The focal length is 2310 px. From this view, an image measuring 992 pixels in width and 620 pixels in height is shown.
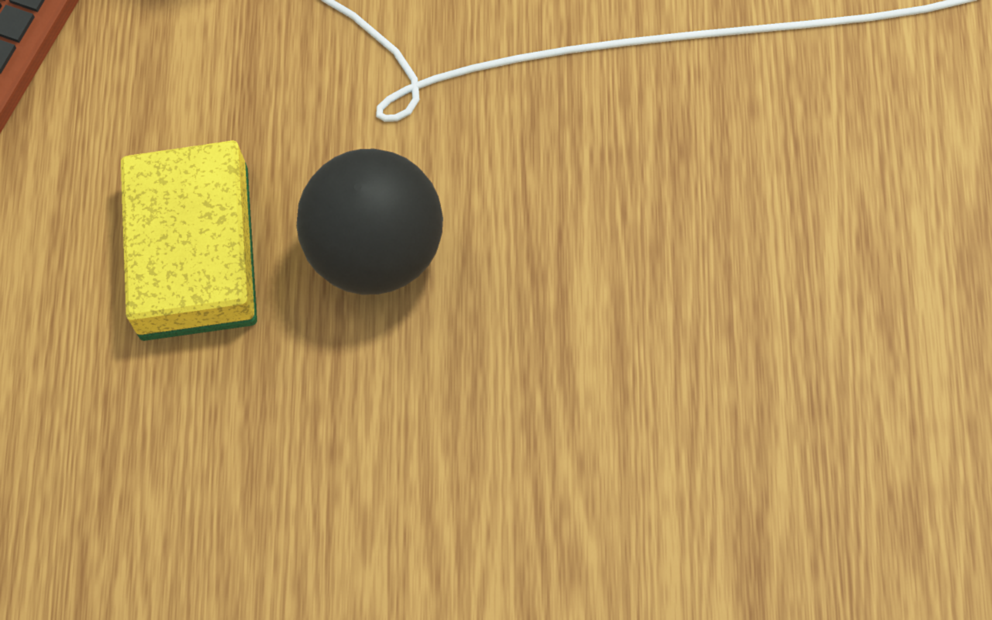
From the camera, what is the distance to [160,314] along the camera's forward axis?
1.055m

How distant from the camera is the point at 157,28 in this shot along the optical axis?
115.2 centimetres

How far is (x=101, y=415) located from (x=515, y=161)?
0.227m

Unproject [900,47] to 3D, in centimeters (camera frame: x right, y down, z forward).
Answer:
(19.3, -12.5, 110.1)

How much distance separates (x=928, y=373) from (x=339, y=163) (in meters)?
0.279

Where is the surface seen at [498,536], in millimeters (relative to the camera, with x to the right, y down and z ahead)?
(1, 100, 1017)

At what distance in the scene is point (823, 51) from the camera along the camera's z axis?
110.5 cm

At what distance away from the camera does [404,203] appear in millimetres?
1026

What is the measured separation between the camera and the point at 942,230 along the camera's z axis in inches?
41.64

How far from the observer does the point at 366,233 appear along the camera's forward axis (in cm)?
102.1

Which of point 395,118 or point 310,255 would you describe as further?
point 395,118

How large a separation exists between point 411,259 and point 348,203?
0.126 ft

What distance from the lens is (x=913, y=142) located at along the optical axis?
1079 millimetres

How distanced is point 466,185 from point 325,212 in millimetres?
94

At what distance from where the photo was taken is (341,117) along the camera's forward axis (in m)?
1.118

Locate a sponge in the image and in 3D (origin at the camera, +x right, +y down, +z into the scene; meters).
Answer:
(187,241), at (-0.142, -0.032, 1.068)

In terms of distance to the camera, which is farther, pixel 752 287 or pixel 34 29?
pixel 34 29
